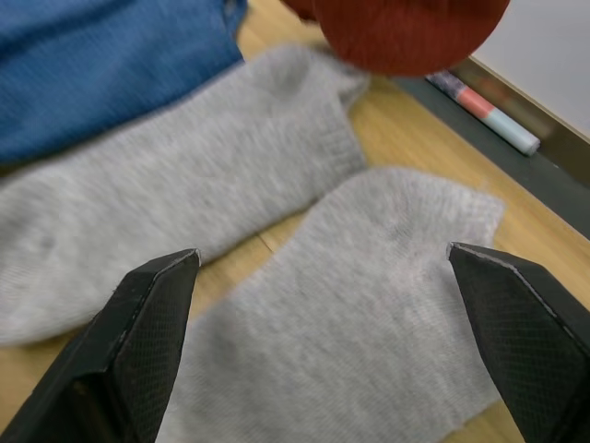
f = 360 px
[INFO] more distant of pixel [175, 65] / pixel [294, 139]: pixel [175, 65]
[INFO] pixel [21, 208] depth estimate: 5.5 inches
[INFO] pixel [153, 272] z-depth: 3.0 inches
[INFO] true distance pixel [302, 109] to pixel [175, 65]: 2.9 inches
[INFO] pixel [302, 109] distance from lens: 6.8 inches
